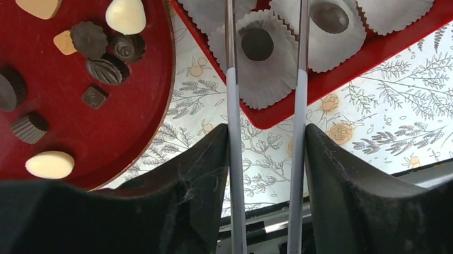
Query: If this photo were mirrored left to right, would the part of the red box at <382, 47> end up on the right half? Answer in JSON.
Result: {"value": "no"}
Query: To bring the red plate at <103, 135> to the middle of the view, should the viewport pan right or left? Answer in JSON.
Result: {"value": "left"}
